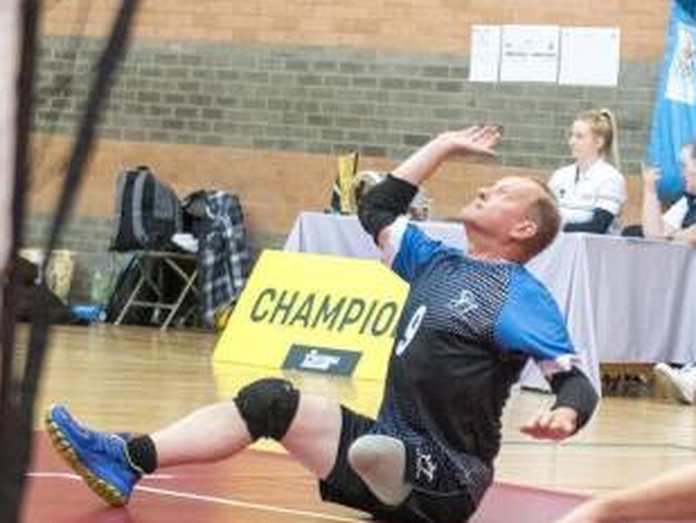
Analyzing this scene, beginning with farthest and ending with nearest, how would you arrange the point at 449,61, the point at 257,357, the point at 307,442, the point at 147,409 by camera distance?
the point at 449,61 → the point at 257,357 → the point at 147,409 → the point at 307,442

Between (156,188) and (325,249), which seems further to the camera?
(156,188)

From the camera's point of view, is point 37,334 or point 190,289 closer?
point 37,334

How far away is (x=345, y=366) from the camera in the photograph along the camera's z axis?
547 inches

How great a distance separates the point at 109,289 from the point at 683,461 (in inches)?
364

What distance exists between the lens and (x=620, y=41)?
16.9 metres

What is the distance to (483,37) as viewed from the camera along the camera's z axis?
57.7ft

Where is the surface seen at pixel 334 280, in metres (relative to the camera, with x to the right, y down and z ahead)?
(-0.08, 0.11, 14.36)

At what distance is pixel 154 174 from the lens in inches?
751

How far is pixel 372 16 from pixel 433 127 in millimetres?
989

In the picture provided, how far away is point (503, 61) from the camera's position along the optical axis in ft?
57.3

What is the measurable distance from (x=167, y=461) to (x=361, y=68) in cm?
1102

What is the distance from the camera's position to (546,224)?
7471mm

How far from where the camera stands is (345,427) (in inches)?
288

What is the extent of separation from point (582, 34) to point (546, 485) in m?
8.30

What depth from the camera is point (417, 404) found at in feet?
24.2

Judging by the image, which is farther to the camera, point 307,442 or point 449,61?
point 449,61

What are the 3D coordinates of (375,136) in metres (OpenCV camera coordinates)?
(0.20, -0.95, 18.08)

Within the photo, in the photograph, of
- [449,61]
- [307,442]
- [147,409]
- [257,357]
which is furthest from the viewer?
[449,61]

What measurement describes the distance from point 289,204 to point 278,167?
13.5 inches

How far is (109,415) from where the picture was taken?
10.5 meters

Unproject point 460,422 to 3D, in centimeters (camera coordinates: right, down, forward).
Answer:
(35, 50, 741)

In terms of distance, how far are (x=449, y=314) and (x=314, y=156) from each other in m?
11.0
